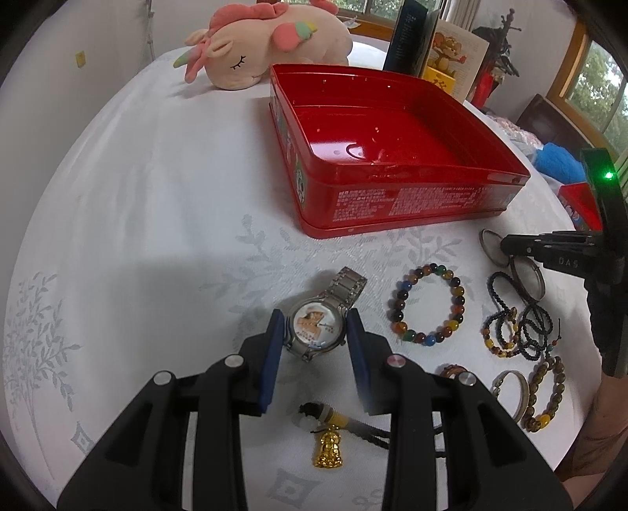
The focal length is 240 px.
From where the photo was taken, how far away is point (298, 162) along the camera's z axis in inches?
6.11

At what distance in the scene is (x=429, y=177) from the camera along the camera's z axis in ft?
0.469

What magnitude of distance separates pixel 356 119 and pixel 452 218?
0.190 m

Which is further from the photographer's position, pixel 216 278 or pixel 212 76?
pixel 212 76

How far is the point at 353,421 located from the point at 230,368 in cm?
8.8

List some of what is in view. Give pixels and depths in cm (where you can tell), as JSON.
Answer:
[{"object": "cord", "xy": [366, 430]}, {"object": "multicoloured bead bracelet", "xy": [427, 302]}, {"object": "brown bead bracelet", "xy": [545, 393]}, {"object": "plush toy", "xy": [267, 43]}, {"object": "silver watch", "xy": [314, 332], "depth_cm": 11.4}, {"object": "red tin", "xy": [392, 204], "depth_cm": 16.1}]

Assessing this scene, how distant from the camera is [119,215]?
17.1 centimetres

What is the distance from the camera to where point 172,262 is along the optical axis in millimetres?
155

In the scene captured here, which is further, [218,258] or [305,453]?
[218,258]

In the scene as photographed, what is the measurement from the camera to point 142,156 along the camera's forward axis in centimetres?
21.4

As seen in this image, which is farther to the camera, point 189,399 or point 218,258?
point 218,258

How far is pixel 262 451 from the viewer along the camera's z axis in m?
0.103

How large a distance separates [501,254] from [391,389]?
0.217 m

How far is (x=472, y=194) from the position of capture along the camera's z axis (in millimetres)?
172

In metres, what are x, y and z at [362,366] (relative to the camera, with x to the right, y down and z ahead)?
(0.016, 0.037, 0.076)

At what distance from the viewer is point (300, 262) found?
0.544ft

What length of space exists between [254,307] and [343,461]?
0.112 meters

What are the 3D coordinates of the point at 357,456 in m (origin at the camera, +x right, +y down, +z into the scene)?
(0.025, 0.116, 0.105)
